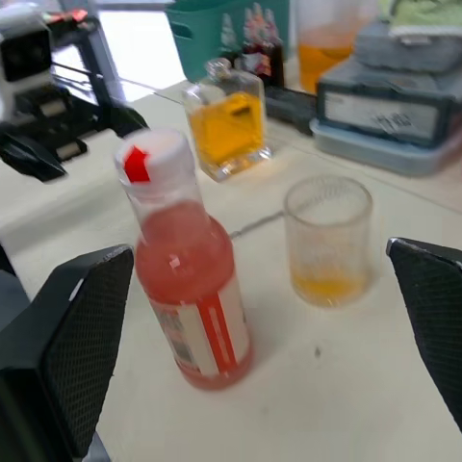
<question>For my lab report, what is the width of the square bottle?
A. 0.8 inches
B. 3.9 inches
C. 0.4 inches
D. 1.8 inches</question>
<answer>B</answer>
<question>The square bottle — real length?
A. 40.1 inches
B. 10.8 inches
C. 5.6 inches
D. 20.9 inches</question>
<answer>C</answer>
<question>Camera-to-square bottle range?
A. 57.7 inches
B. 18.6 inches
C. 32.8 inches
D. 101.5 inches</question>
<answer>B</answer>
